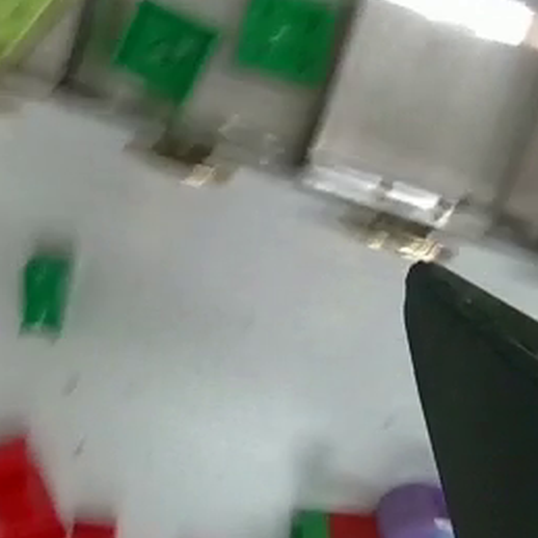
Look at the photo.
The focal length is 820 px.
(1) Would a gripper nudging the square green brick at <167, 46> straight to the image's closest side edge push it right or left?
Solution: left
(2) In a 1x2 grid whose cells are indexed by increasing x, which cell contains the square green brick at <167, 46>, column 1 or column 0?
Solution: column 0
